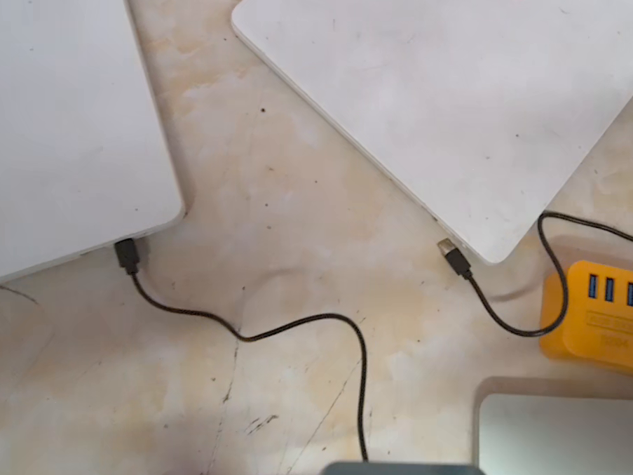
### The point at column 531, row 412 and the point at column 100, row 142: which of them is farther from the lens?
the point at column 100, row 142

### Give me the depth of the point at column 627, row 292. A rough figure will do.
23 cm

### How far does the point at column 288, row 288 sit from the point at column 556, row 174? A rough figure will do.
17 cm

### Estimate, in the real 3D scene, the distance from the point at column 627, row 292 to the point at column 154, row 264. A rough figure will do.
25 cm

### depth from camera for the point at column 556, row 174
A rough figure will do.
26 cm

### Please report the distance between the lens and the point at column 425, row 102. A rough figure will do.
28 cm

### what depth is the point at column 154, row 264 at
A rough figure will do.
27 cm

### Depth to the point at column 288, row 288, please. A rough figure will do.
26 cm

